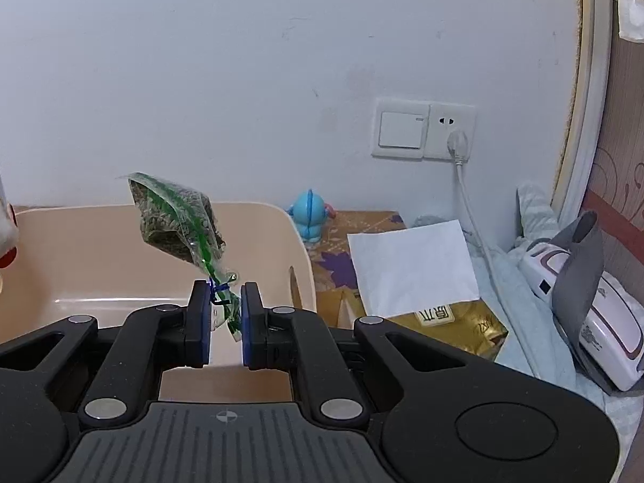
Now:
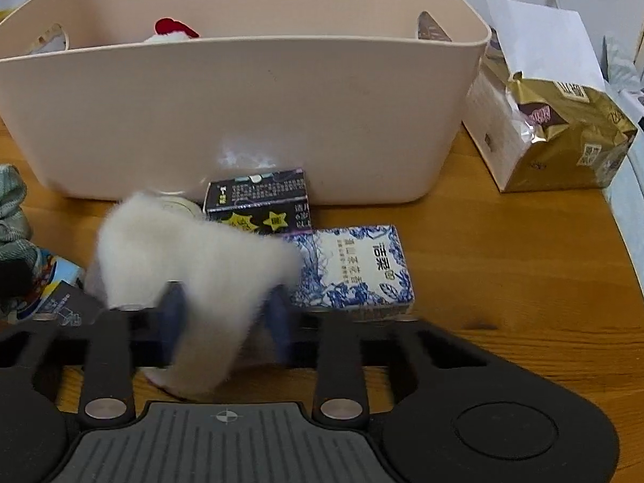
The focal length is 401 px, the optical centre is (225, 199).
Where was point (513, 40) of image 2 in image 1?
[379, 274]
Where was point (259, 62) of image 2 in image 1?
hidden
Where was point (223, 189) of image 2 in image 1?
hidden
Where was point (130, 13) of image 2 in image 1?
[53, 252]
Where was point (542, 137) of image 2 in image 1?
hidden
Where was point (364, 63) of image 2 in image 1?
[195, 377]
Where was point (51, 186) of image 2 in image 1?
out of view
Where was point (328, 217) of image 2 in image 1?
hidden
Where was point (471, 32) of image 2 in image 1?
hidden
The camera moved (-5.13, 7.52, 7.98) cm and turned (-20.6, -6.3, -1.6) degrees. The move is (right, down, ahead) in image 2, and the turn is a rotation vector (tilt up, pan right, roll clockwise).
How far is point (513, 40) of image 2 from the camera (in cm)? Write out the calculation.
Same point in image 1: (379, 274)
Lens distortion: too large to triangulate
Depth by eye ≈ 22.5 cm
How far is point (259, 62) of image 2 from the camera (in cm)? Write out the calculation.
Same point in image 1: hidden, so can't triangulate
Depth by eye ≈ 15.5 cm
